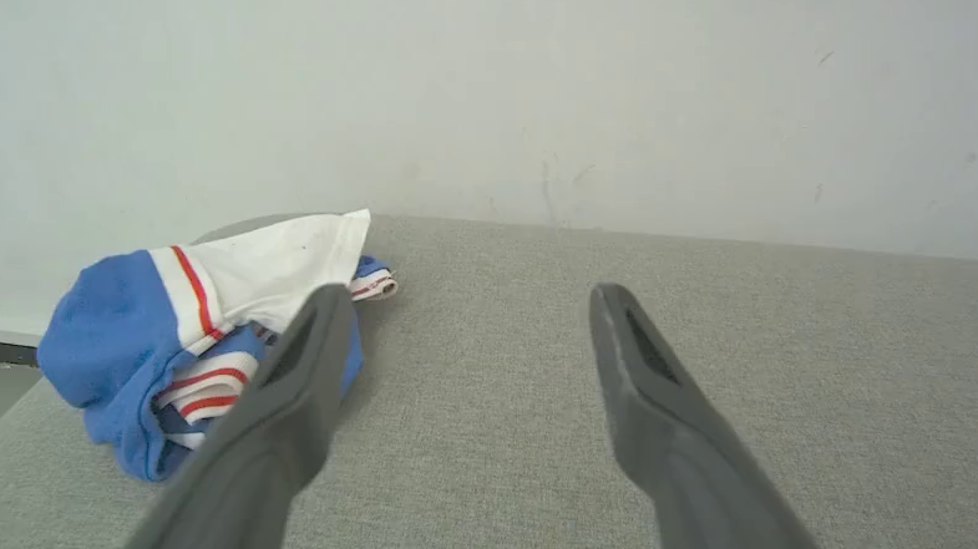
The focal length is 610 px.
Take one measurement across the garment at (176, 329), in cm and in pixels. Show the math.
True size ≈ 16.6 cm
Opposite edges: (81, 408), (317, 215)
Size in the image = √((317 − 81)² + (408 − 215)²) = 305 px
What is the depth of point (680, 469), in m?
0.07
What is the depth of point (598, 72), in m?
0.57
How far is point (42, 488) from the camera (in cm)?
28.5
